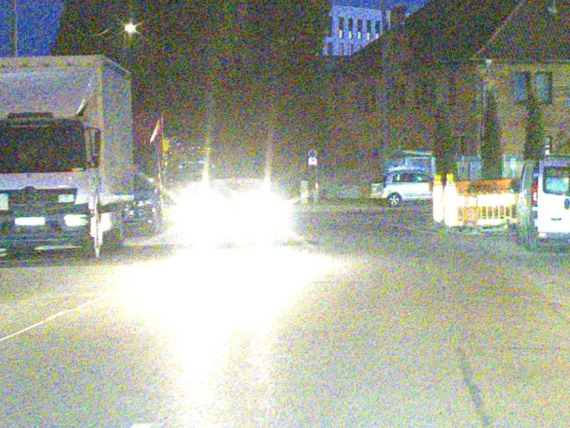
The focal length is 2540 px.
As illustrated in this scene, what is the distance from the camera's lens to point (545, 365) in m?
20.2

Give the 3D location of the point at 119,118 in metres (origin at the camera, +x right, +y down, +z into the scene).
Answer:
(-3.21, -1.85, 49.70)

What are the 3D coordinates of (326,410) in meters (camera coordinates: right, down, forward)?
(0.27, 1.24, 16.23)

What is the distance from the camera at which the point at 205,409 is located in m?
16.2

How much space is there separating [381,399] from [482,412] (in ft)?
3.40

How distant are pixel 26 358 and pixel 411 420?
5932 millimetres

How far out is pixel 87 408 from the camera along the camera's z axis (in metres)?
16.3

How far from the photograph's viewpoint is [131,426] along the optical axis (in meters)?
15.1

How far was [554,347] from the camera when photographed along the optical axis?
2235 centimetres

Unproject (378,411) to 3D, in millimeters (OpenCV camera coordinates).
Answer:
(588, 1235, 16067)

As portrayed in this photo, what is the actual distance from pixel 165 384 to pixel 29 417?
249 centimetres

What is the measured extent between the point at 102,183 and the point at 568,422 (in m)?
32.9

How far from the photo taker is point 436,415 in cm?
1589

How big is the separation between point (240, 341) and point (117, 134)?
89.1 feet

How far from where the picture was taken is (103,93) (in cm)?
4880

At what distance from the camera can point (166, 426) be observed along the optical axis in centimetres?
1518

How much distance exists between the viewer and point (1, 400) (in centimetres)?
1715
